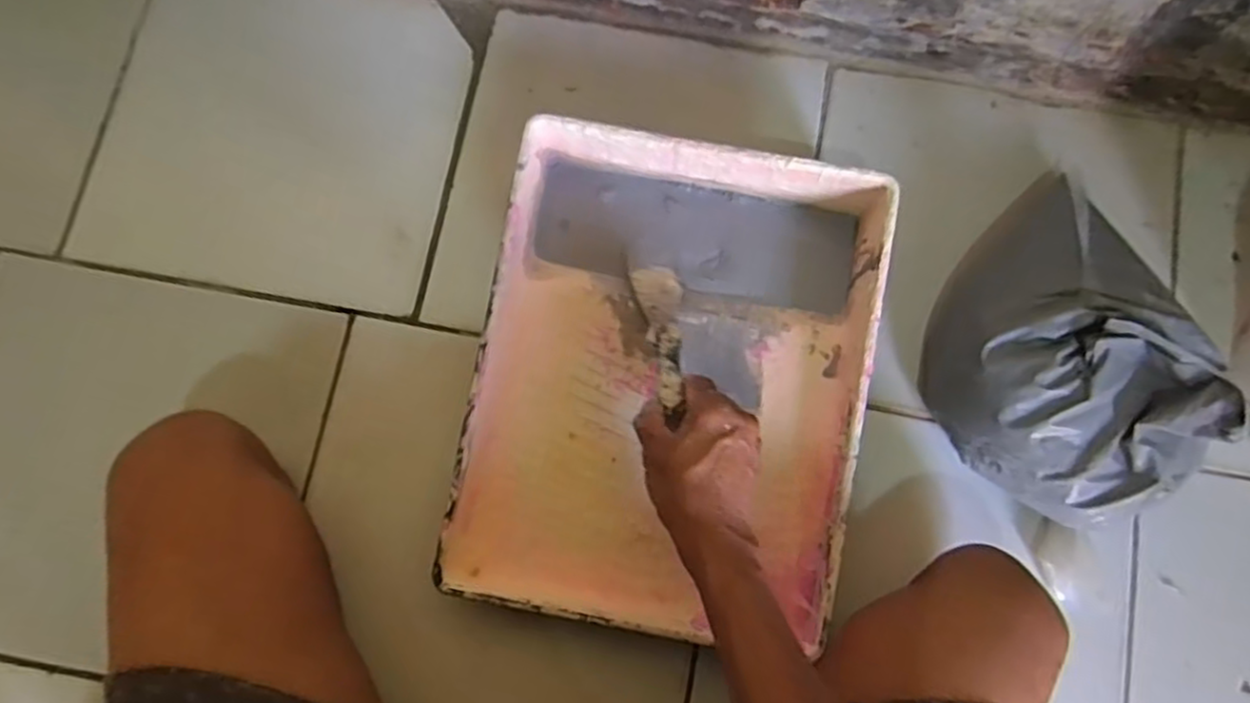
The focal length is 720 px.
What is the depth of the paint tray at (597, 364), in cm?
53.6
